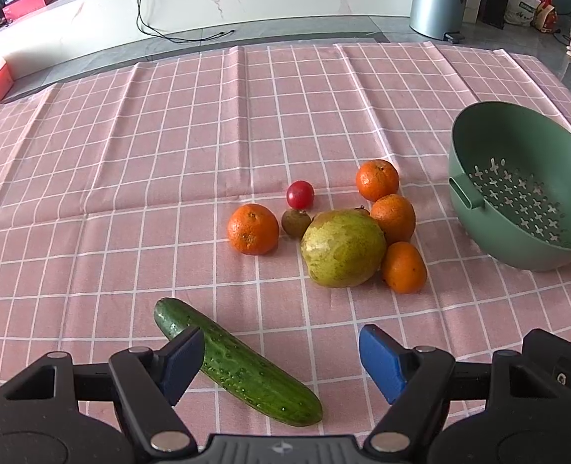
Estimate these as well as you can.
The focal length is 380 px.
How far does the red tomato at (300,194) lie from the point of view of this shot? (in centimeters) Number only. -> 35.4
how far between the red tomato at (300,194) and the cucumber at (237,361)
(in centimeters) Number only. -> 17.1
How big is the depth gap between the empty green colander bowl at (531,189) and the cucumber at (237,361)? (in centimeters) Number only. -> 12.7
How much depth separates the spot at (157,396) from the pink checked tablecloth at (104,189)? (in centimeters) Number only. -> 31.9
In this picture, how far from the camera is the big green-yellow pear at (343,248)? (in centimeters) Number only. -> 27.5
